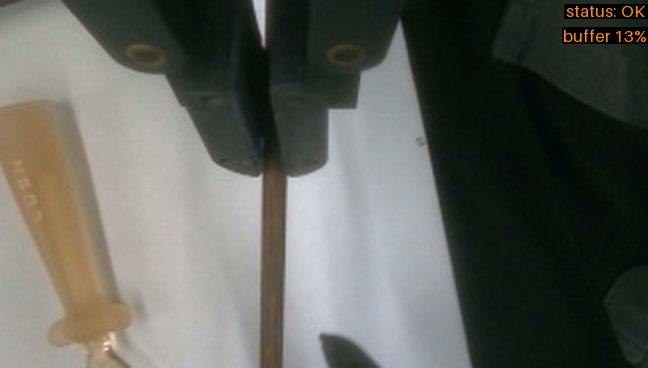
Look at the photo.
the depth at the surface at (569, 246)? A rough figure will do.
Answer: ~22cm
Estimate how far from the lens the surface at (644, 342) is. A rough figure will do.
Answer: ~24cm
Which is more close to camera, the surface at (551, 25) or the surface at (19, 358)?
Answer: the surface at (19, 358)
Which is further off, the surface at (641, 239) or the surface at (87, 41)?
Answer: the surface at (641, 239)
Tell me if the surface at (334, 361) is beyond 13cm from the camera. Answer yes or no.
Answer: no
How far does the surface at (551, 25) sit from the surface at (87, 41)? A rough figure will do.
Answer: ~18cm
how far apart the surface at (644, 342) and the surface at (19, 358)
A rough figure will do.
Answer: ~27cm
